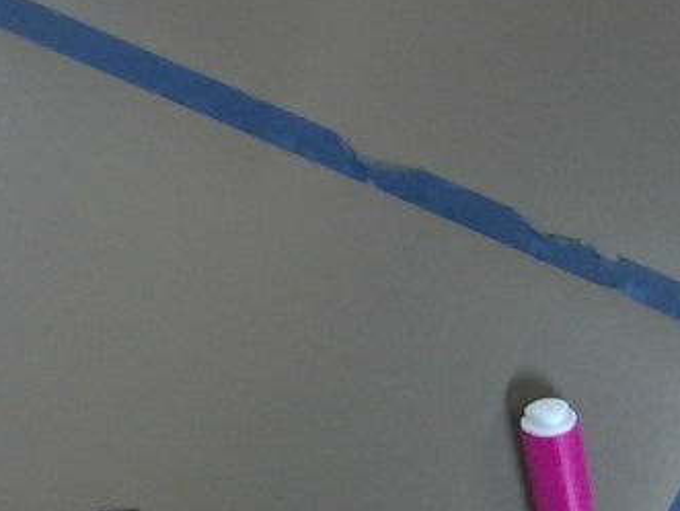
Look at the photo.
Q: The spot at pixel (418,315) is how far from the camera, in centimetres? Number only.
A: 26.9
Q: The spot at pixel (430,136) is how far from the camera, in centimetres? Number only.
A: 25.8
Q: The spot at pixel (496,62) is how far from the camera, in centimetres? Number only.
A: 25.4
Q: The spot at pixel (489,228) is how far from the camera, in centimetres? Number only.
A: 26.4
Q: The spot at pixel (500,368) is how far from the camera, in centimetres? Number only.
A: 27.3
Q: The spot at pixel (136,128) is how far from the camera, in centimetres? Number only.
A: 25.7
